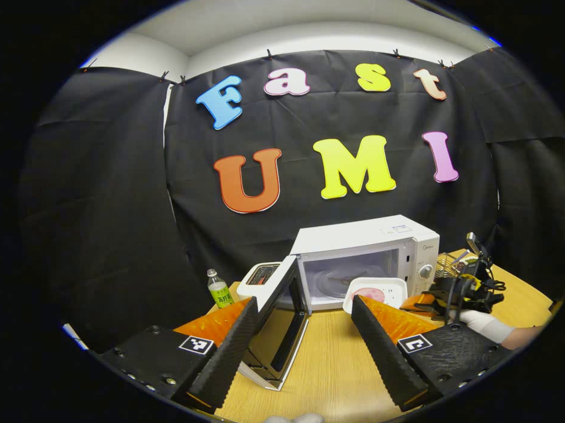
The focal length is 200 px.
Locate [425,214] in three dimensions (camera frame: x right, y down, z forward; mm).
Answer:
(642, 11, 700)

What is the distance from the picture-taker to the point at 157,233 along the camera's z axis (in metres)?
0.72

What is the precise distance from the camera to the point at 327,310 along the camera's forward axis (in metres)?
0.48

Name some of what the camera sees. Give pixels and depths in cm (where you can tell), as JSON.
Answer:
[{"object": "plate", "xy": [375, 290]}, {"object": "white microwave", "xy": [368, 251], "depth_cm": 41.3}, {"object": "small white appliance", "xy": [260, 277], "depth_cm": 51.3}, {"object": "green bottle", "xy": [219, 292], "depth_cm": 49.8}]

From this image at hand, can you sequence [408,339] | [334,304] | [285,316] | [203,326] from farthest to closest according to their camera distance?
[334,304] > [285,316] > [203,326] > [408,339]

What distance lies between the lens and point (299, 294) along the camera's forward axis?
452 mm

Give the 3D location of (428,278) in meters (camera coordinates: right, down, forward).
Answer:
(0.388, 0.209, 0.380)

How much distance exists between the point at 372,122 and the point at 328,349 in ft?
3.20

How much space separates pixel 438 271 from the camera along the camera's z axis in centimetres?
45.2

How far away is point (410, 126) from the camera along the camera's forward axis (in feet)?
2.26

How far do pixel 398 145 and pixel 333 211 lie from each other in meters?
0.47

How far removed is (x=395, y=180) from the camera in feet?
2.41

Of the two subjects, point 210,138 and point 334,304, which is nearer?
point 334,304

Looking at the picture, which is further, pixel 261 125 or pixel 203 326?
pixel 261 125

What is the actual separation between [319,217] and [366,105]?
64.9cm

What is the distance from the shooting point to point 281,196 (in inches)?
31.29

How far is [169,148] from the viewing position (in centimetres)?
81.6

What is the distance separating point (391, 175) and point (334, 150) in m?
0.28
